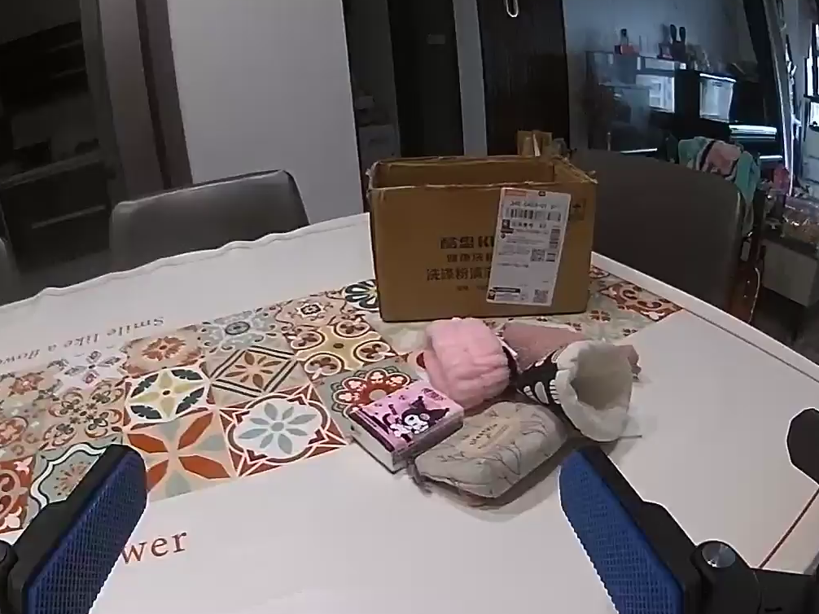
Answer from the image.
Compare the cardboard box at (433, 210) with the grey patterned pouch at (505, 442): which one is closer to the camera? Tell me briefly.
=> The grey patterned pouch is nearer the lens.
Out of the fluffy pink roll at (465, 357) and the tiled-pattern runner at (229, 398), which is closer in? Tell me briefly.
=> Pretty sure it's the fluffy pink roll.
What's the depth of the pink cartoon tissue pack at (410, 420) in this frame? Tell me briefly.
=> That's 35.4 cm.
